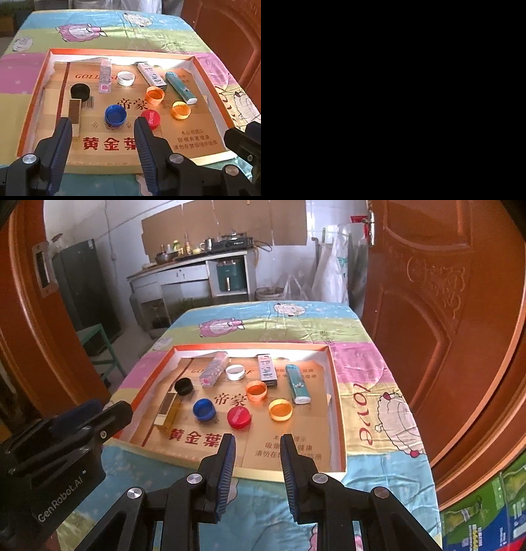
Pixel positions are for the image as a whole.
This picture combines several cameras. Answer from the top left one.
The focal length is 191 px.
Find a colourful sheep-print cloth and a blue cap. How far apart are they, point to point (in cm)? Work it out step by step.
Colourful sheep-print cloth: pixel (106, 29), depth ~ 50.7 cm
Blue cap: pixel (115, 114), depth ~ 26.4 cm
Gap across the image ~ 17.4 cm
Depth gap = 50.7 - 26.4 = 24.3 cm
Straight-line distance = sqrt(gap across the image**2 + depth gap**2) = sqrt(17.4**2 + 24.3**2) = 29.9 cm
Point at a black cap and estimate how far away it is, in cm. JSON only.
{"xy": [80, 91], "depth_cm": 29.1}
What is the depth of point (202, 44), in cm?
49.8
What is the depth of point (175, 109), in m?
0.282
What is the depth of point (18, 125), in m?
0.251
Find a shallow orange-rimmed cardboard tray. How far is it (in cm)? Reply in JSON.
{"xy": [34, 102], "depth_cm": 26.0}
